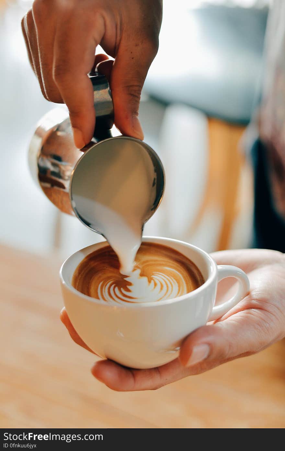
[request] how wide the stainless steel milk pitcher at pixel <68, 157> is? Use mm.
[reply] 86mm
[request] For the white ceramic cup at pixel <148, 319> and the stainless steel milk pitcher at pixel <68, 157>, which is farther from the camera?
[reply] the stainless steel milk pitcher
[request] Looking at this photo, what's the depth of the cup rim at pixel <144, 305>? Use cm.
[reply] 40.5cm
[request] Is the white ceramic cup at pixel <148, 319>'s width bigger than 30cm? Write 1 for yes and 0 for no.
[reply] 0
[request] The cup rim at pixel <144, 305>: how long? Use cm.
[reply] 9.8cm
